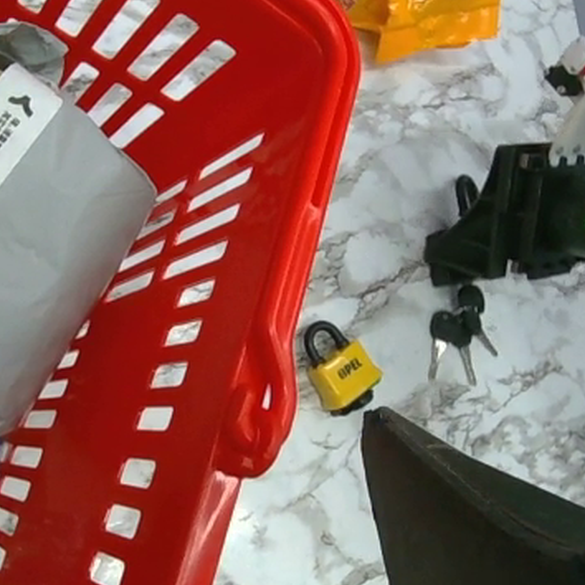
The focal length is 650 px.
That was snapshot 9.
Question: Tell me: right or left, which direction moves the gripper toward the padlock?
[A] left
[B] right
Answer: B

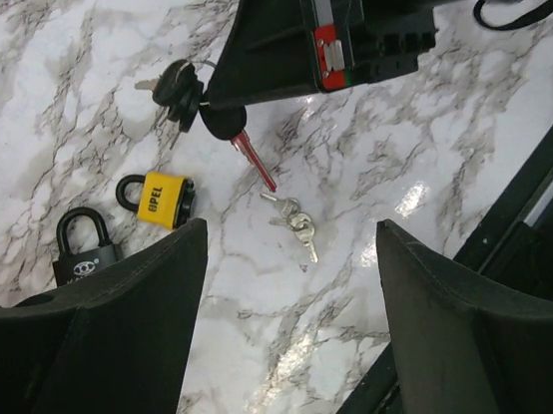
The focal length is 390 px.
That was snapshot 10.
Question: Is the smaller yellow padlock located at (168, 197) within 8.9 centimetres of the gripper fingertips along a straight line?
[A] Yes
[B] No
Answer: B

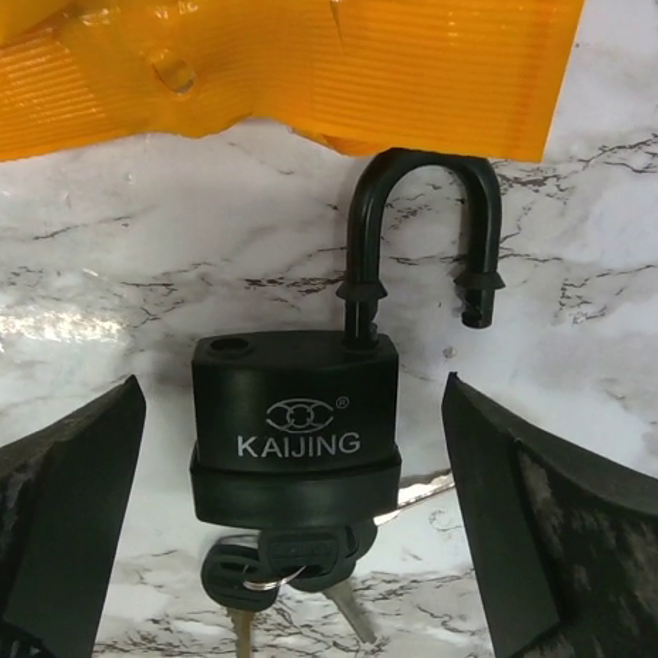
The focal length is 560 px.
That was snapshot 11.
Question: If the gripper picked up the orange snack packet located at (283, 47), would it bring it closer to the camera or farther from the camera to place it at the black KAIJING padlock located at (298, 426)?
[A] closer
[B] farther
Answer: B

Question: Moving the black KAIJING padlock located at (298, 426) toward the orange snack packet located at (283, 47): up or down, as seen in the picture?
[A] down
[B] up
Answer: B

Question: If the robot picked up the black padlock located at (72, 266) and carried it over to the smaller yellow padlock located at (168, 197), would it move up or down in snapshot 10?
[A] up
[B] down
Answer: A

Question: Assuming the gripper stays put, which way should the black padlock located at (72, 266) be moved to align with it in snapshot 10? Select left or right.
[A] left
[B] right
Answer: B

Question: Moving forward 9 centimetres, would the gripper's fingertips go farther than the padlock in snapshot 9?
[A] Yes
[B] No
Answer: B

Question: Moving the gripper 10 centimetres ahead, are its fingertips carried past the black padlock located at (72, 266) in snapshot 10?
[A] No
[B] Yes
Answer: B

